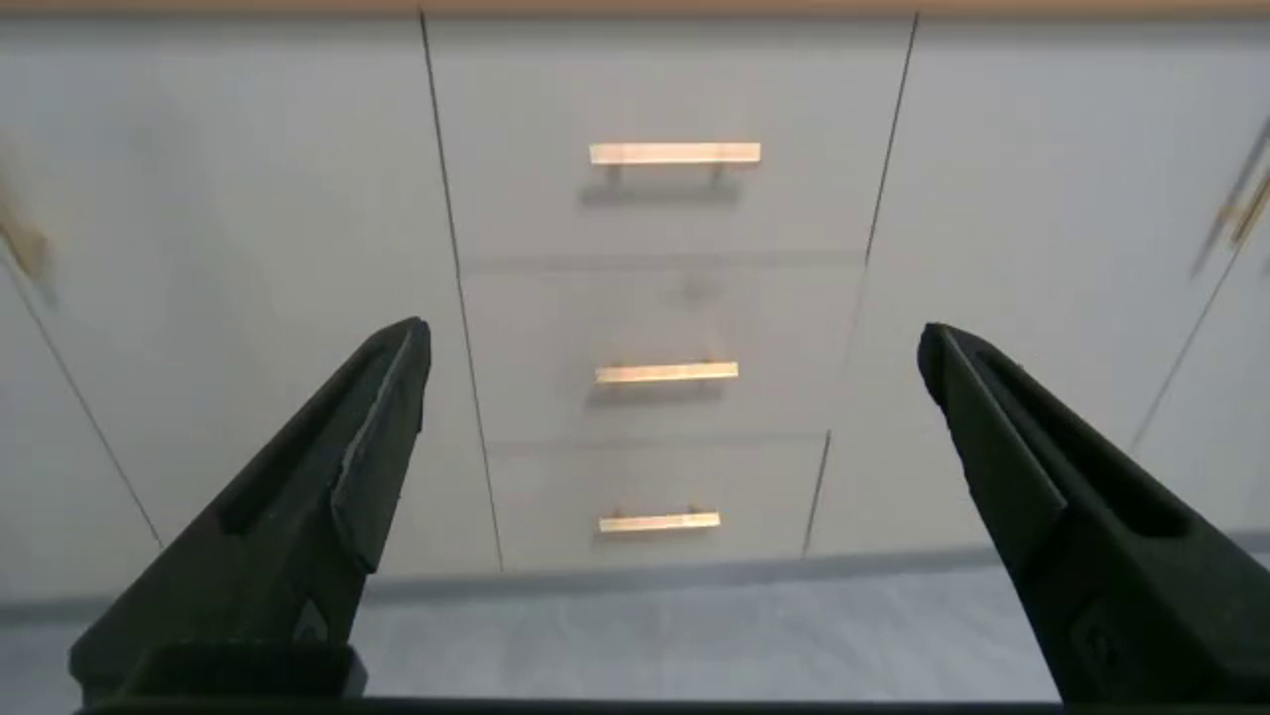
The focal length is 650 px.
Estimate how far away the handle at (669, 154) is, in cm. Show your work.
Physical size ≈ 15.1 cm
Edge pixels: (590, 154), (759, 154)
Size in pixels = 759 - 590 = 169 px
Distance = focal length * physical size / size in pixels = 650 * 15.1 / 169 = 58.1 cm
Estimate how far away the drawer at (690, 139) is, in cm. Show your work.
Physical size ≈ 39.5 cm
Edge pixels: (443, 139), (888, 139)
Size in pixels = 888 - 443 = 445 px
Distance = focal length * physical size / size in pixels = 650 * 39.5 / 445 = 57.7 cm
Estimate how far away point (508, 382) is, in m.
0.69
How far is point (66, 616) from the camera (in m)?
0.85
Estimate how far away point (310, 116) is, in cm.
52.3
